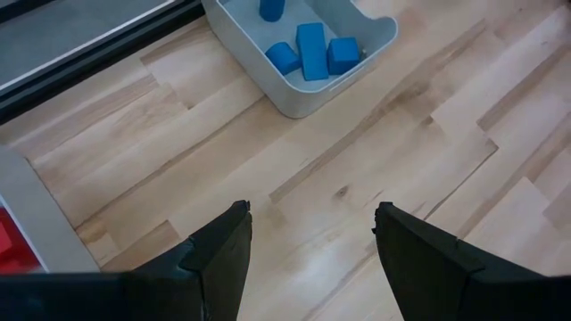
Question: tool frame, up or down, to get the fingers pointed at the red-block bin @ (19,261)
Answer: Down.

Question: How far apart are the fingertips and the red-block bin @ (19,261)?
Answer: Approximately 28.7 cm.

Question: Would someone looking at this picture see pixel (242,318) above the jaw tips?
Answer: No.

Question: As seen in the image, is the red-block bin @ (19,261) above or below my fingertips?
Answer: Below.

